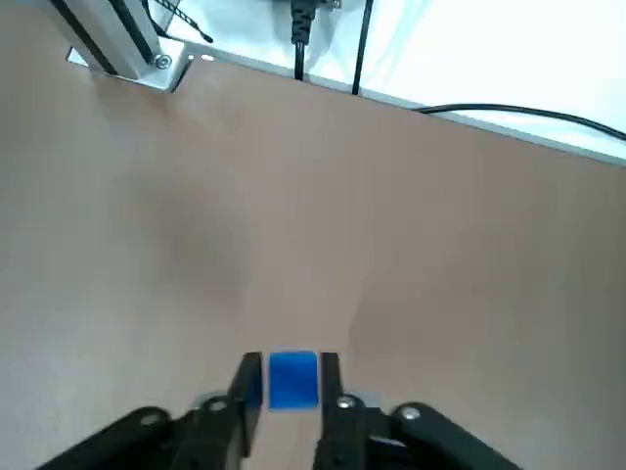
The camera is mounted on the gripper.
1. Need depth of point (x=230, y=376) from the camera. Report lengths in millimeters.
226 mm
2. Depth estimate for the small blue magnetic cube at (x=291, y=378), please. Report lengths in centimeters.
14.6 cm
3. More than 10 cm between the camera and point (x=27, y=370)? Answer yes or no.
yes
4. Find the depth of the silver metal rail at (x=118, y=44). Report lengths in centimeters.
23.3 cm
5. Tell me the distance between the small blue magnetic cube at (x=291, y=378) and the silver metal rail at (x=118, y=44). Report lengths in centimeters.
22.4 cm
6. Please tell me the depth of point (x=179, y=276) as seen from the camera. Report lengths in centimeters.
23.8 cm
